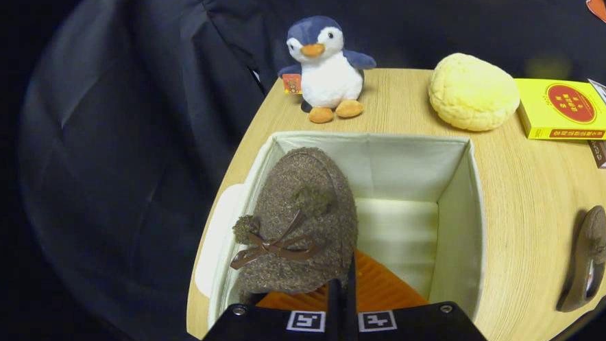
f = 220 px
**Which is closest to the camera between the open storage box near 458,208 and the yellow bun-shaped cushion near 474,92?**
the open storage box

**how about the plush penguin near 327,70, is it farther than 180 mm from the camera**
yes

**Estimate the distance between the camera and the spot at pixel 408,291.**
It's 82 mm away.

